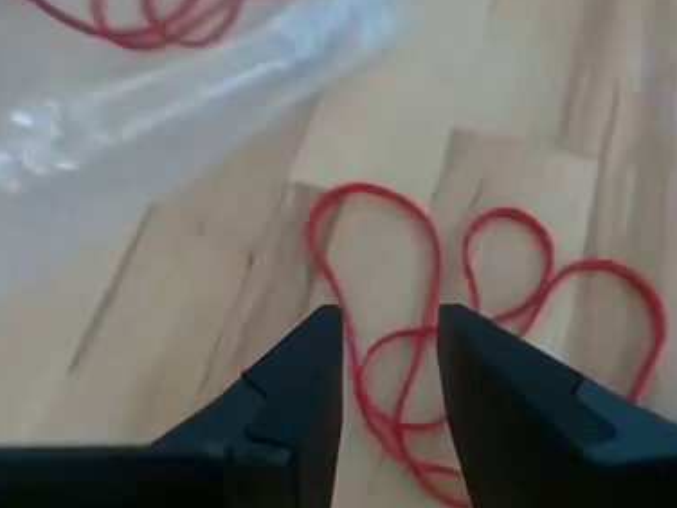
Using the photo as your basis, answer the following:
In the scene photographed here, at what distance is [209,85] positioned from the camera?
193 mm

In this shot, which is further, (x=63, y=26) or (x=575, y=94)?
(x=63, y=26)

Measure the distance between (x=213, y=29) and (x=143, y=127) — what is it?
4.4 centimetres

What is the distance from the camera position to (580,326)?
0.154 meters

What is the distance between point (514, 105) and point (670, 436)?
0.452 feet

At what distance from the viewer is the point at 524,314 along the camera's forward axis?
15.7 centimetres

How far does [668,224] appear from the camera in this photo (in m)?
0.162

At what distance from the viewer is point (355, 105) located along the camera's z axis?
186 mm

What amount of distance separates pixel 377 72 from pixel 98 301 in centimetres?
11.2

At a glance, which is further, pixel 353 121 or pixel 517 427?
pixel 353 121

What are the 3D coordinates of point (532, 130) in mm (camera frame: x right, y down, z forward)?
(59, -38, 176)

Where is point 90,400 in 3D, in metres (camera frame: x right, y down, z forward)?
(-0.067, 0.040, 0.159)

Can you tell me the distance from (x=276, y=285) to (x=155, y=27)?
0.356 feet

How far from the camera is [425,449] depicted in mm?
147

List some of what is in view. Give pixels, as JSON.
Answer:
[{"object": "thin red band", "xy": [544, 289]}]

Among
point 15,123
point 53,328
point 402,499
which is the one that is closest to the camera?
point 402,499

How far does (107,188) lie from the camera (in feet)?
0.600

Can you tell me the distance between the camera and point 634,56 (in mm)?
183
